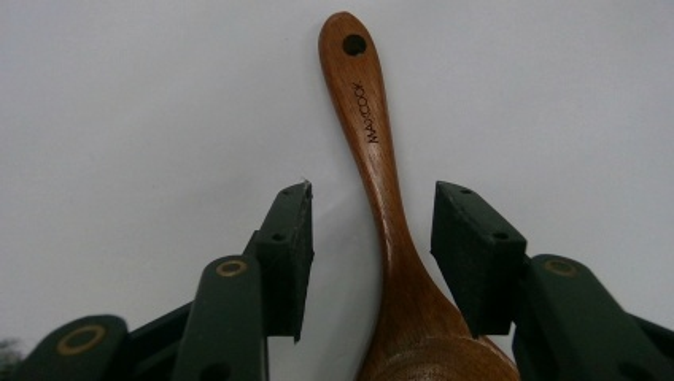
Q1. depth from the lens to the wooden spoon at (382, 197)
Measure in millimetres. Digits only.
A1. 132

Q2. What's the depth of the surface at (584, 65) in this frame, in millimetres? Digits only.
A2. 147

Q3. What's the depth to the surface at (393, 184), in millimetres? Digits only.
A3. 133

